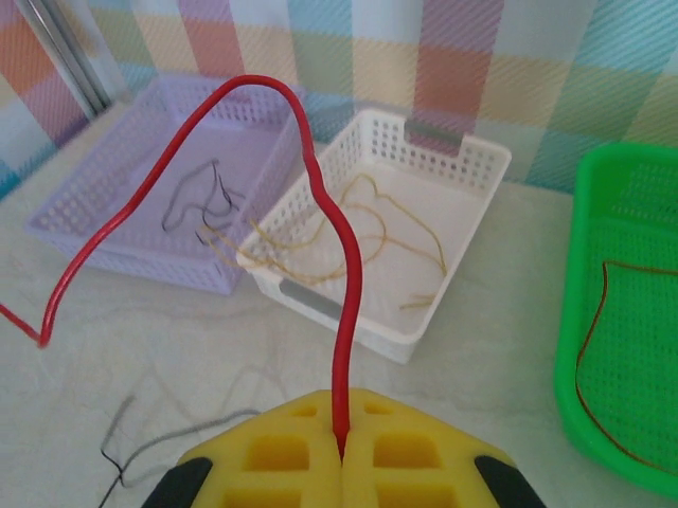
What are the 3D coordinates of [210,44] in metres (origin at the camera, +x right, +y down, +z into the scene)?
(-0.186, -0.316, 0.620)

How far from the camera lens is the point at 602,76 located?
46.5 centimetres

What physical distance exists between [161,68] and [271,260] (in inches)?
17.28

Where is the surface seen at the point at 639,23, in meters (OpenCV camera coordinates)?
(0.308, -0.234, 0.417)

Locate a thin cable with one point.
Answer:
(596, 318)

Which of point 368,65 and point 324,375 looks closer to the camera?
point 324,375

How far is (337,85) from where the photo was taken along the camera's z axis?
0.596 m

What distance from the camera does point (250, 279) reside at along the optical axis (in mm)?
515

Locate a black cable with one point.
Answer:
[201,196]

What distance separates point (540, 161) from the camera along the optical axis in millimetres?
573

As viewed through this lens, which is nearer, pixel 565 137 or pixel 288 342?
pixel 288 342

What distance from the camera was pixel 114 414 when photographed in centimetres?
42.6

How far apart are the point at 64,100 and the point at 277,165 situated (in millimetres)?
486

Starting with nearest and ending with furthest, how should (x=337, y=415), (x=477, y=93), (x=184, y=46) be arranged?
(x=337, y=415)
(x=477, y=93)
(x=184, y=46)

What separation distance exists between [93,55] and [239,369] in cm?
63.4

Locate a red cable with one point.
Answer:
(318, 180)

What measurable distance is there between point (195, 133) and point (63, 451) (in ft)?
1.613

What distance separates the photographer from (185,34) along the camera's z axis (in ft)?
2.034

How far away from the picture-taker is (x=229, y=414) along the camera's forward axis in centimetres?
41.9

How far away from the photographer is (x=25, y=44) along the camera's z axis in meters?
0.664
